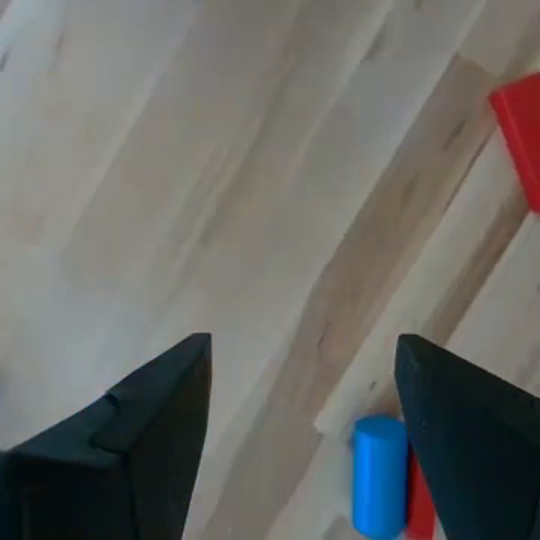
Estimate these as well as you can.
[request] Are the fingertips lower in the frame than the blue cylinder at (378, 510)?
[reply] No
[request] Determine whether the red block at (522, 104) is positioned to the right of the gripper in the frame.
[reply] Yes
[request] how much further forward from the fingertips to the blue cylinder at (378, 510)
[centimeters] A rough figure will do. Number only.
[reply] 12
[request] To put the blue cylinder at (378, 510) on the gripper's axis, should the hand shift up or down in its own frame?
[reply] down
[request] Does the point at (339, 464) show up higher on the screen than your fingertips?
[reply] No
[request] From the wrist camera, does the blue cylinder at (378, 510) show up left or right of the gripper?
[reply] right
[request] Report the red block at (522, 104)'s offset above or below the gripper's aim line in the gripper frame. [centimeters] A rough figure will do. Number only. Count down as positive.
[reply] -5
